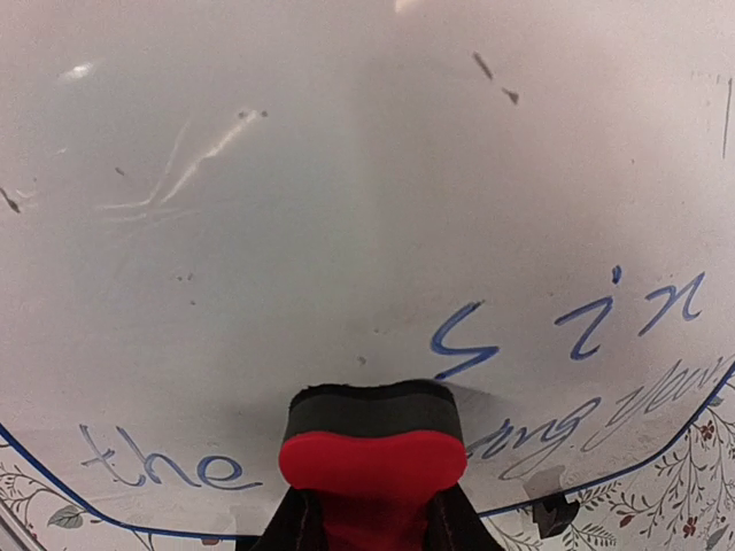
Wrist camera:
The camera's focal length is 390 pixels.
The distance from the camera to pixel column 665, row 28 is 0.044 m.
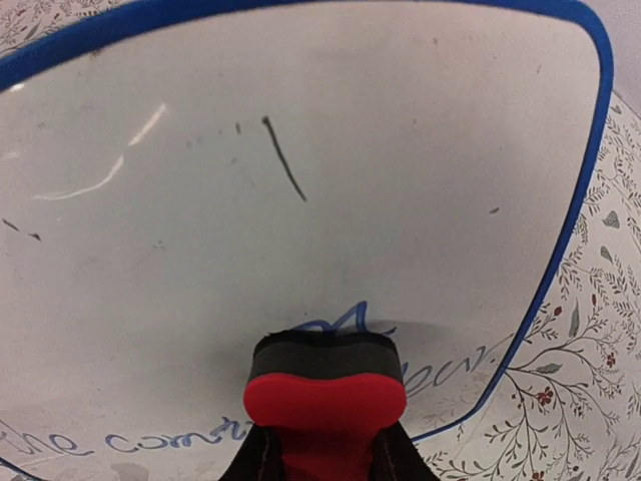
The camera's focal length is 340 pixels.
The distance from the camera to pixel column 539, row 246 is 0.086 m.
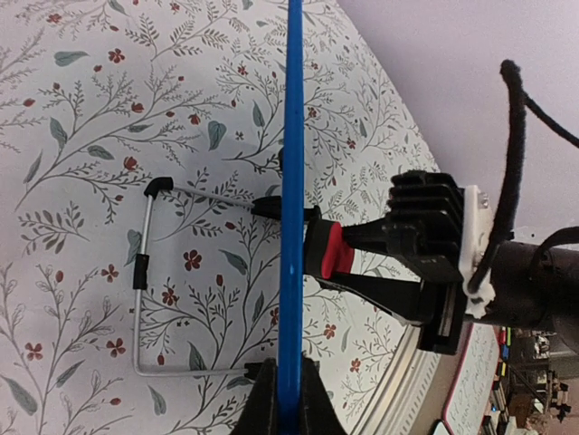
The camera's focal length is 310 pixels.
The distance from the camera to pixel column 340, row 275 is 0.195 m.
